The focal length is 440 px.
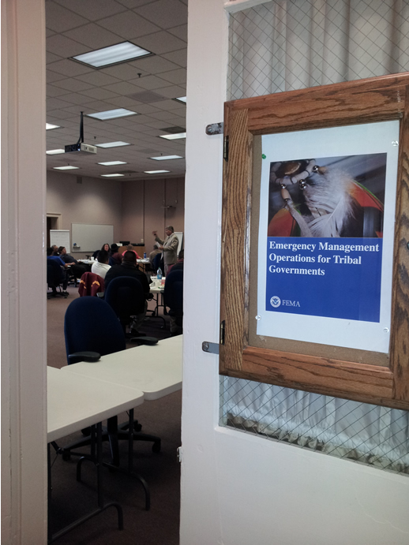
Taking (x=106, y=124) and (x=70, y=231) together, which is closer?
(x=106, y=124)

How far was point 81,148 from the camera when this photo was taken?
24.7ft

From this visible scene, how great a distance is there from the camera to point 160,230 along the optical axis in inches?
608

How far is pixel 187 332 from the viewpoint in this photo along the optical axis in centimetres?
146

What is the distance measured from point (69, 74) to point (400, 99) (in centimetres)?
546

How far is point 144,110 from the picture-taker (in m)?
7.09

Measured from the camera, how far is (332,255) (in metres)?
1.19

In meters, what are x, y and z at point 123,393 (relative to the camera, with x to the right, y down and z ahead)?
(-0.37, 0.56, 2.06)

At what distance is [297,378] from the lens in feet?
3.95

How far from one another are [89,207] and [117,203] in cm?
132

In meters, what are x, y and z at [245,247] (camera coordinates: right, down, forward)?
(0.12, -0.07, 1.29)

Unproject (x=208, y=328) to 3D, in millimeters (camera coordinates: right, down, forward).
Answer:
(11, 178, 1407)

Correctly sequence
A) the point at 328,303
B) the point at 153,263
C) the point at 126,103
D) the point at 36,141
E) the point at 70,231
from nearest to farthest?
the point at 328,303 < the point at 36,141 < the point at 126,103 < the point at 153,263 < the point at 70,231

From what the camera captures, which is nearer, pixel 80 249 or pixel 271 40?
pixel 271 40

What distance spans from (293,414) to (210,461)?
0.33 m

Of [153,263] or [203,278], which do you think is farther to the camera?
[153,263]

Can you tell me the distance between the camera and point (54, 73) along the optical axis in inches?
220

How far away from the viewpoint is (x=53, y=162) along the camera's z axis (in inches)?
474

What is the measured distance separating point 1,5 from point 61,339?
4.81 meters

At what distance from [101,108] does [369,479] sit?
22.9 feet

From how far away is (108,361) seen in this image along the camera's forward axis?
100 inches

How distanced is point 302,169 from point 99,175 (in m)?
14.5

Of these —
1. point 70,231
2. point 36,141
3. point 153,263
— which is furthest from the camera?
point 70,231
